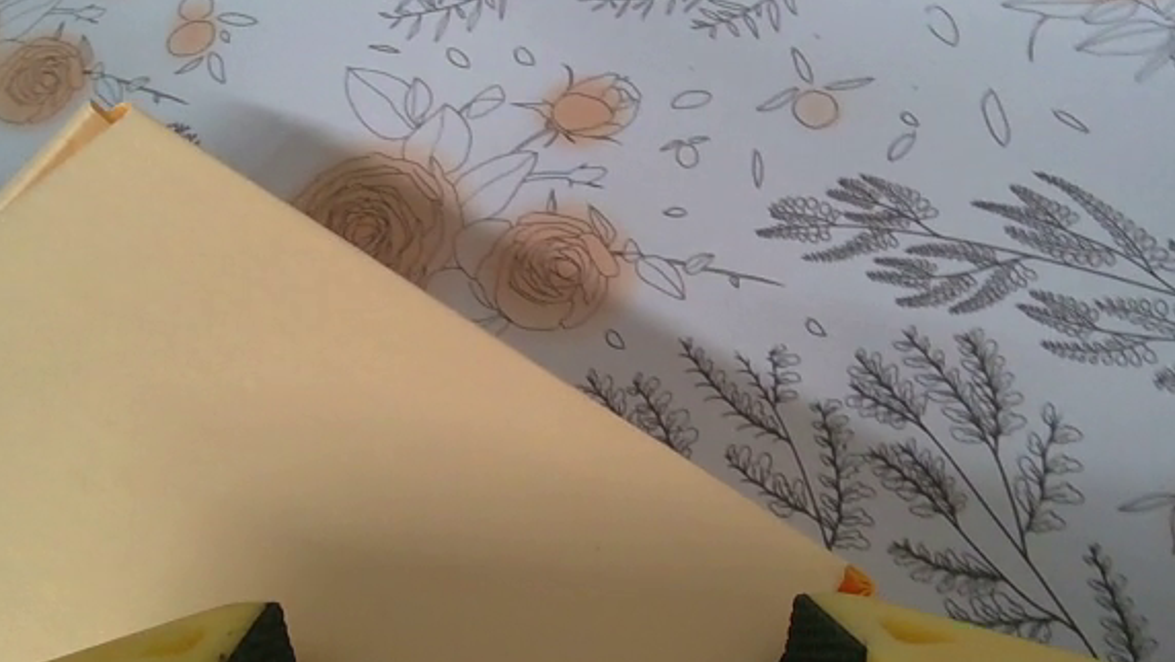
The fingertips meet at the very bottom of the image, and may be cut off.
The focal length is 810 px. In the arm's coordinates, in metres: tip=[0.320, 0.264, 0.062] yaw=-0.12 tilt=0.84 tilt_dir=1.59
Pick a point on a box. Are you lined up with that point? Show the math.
Box: pixel (321, 436)
Going straight down, the gripper lands at: (546, 639)
Offset right in the image ~ -0.029 m
Offset up in the image ~ 0.027 m
Image right, in the arm's axes = (cos(yaw), sin(yaw)) = (cos(-0.12), sin(-0.12)) = (0.993, -0.120)
Image up, in the arm's axes = (-sin(yaw), cos(yaw)) = (0.120, 0.993)
Move = offset right * image right + offset up * image up = -0.029 * (0.993, -0.120) + 0.027 * (0.120, 0.993) = (-0.026, 0.030) m
New position = tip + move = (0.320, 0.264) + (-0.026, 0.030) = (0.294, 0.294) m
Distance to move = sqrt((-0.026)**2 + 0.030**2) = 0.040 m
Lined up (within 0.02 m)? 0.040 >= 0.02, so no
